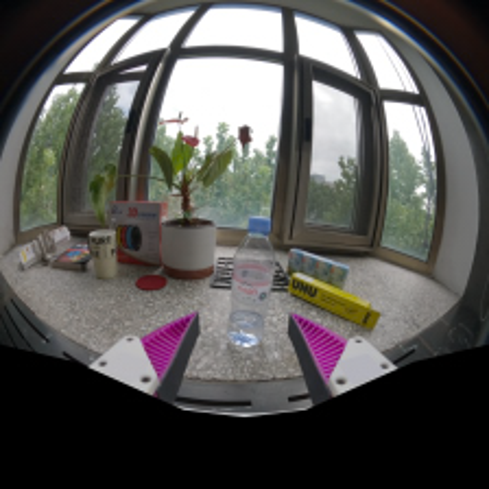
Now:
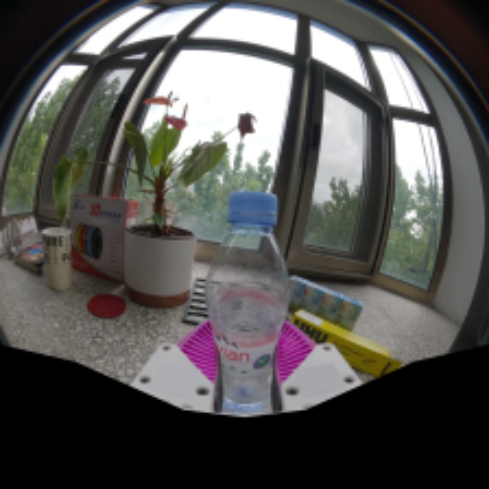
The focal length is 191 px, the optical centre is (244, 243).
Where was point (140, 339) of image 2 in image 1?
[181, 300]
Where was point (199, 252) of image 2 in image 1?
[219, 237]
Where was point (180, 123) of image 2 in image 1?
[193, 141]
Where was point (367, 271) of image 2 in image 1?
[367, 245]
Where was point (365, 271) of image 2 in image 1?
[365, 245]
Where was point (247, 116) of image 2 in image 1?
[245, 129]
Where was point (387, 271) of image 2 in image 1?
[387, 244]
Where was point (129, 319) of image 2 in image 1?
[171, 289]
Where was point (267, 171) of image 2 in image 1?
[269, 163]
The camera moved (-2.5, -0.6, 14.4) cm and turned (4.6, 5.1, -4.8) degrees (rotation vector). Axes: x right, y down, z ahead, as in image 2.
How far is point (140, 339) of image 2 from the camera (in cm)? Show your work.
Match in image 1: (181, 300)
Lens distortion: too large to triangulate
Depth by eye: about 24.7 cm
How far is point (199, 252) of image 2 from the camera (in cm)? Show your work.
Match in image 1: (219, 237)
Lens distortion: small
Without the rotation = (219, 237) rotated by (-4.6, -5.1, 4.8) degrees = (201, 250)
Shift in x = 201 - 199 = 2 px, too small to triangulate
Depth by eye: about 75.3 cm
